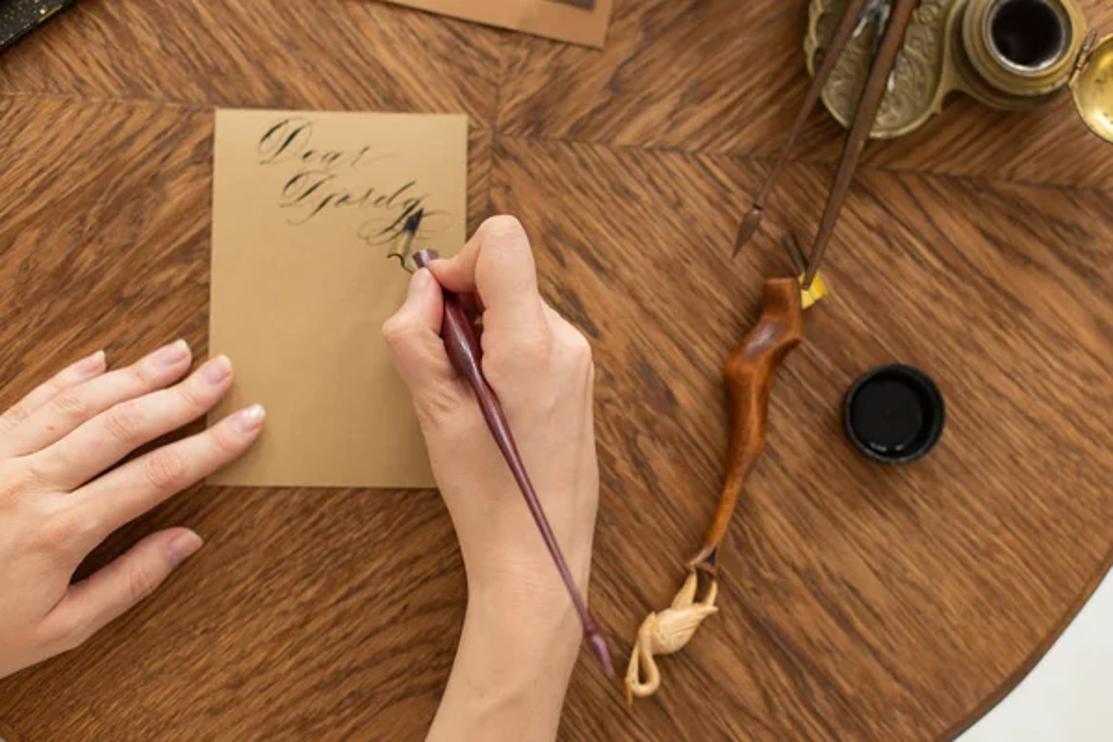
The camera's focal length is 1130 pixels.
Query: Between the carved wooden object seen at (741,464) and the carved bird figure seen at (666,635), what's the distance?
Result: 3.0 inches
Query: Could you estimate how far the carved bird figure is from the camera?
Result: 18.3 inches
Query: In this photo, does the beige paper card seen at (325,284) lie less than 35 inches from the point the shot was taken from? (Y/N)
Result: Y
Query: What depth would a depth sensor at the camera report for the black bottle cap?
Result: 18.8 inches
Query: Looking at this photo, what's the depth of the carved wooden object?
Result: 18.5 inches
